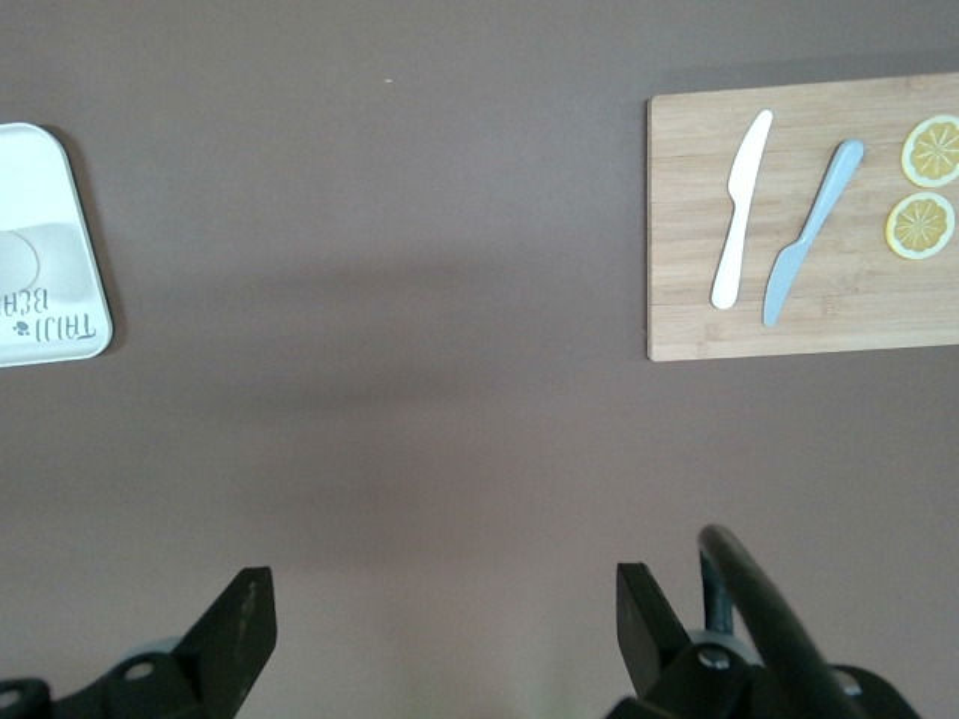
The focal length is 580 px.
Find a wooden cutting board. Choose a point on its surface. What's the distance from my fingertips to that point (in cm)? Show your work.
Where the fingertips would meet: at (444, 573), depth: about 16.4 cm
Wooden cutting board: at (857, 295), depth: about 53.1 cm
Forward = object depth - fingertip depth = 53.1 - 16.4 = 36.7 cm
Right of the fingertips: about 35.7 cm
Down from the fingertips: about -12.1 cm
Distance = sqrt(forward^2 + right^2 + down^2) = sqrt(36.7^2 + 35.7^2 + (-12.1)^2) = 52.6 cm
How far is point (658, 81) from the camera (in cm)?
50.7
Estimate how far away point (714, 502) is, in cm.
60.1
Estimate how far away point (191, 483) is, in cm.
61.2
